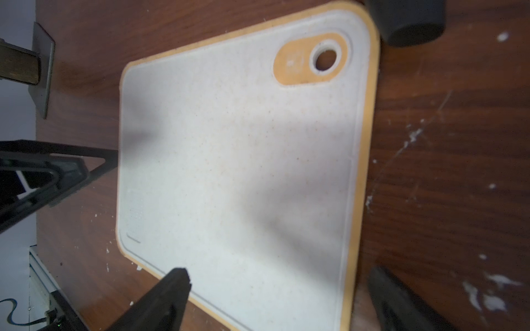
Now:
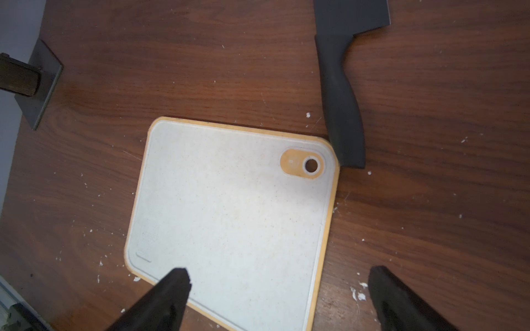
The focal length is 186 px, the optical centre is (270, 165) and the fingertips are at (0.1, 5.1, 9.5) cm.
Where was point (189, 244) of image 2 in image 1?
[174, 217]
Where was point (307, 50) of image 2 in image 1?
out of view
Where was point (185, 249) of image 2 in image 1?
[170, 224]
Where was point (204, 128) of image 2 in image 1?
[173, 59]
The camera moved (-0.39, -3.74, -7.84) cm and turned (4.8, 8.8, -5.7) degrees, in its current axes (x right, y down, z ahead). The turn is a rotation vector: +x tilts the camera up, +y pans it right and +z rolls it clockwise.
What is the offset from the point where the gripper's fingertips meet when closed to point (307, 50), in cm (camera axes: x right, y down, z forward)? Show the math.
Same point in image 1: out of view, so can't triangulate
Depth ≈ 19.8 cm
Right of the camera ≈ 4.0 cm
Down from the camera ≈ -11.4 cm
Offset = (right, down, depth) − fingertips = (4.0, -11.4, 19.8) − (0.1, 5.1, 9.5) = (3.9, -16.5, 10.3) cm
Between the fingers? no
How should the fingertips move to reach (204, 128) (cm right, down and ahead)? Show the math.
Same point in image 1: (173, 59)
Lens distortion: small
Corrected for the turn = (173, 59) rotated by (-4.8, -8.8, 5.7) degrees = (150, 59)
Shift in y = 59 − 128 = -69 px
Pixels from centre = 59 − 165 = -106 px
Depth = (focal length × move down − pixels from centre × move ahead) / shift = (186 × (-3.74) − (-106) × (-7.84)) / (-69) = (-695.64 − 831.04) / (-69) = -1526.68 / (-69) = 22.1 cm
Right of the camera ≈ -7.8 cm
Down from the camera ≈ -4.2 cm
Offset = (right, down, depth) − fingertips = (-7.8, -4.2, 22.1) − (0.1, 5.1, 9.5) = (-7.9, -9.3, 12.6) cm
Between the fingers? no
